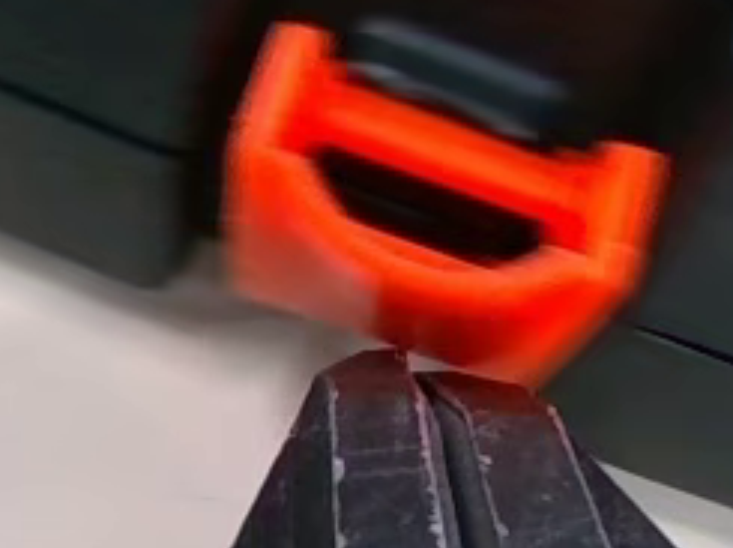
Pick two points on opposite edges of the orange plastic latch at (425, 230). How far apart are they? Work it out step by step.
True size: about 1.8 cm
Edge pixels: (387, 339), (464, 125)
Size in pixels = sqrt((464 - 387)^2 + (339 - 125)^2) = 227 px
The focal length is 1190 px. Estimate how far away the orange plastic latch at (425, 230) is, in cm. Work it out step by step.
Depth = focal length * true size / size in pixels = 1190 * 1.8 / 227 = 9.4 cm
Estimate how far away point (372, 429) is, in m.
0.084
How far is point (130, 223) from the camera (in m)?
0.107
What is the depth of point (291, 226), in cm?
9.2
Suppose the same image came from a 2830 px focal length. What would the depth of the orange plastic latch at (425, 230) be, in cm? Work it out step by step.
Depth = focal length * true size / size in pixels = 2830 * 1.8 / 227 = 22.4 cm
